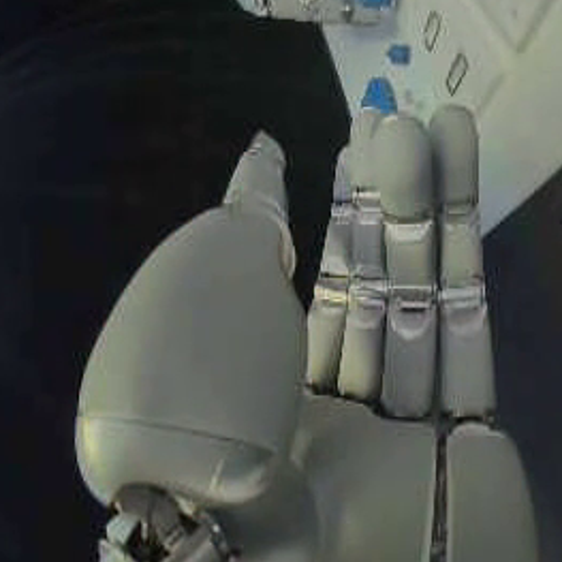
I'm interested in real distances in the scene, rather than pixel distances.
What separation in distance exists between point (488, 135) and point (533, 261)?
66mm

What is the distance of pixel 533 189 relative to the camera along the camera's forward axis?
0.373 feet

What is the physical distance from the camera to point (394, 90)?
0.236 metres

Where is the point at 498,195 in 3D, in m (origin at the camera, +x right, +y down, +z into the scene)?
(0.132, -0.037, 0.141)

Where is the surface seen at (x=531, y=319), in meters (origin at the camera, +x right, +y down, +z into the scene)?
(0.149, 0.024, 0.134)

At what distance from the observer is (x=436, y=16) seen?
5.63 inches

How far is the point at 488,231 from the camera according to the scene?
0.517ft

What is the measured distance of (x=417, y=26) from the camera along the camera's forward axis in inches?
6.58

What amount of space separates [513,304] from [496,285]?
17 millimetres

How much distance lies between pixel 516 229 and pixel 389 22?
0.185 meters

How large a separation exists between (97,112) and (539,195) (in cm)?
100.7

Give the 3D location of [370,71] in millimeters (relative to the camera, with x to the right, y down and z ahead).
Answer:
(102, -186, 276)

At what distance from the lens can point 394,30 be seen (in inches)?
8.03

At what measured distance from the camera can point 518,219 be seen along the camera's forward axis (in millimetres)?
130

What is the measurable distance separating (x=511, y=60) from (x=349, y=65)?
10.64 inches

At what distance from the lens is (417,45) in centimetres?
17.5

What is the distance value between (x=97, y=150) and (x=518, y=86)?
35.74 inches

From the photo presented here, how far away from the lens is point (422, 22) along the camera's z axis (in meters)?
0.161
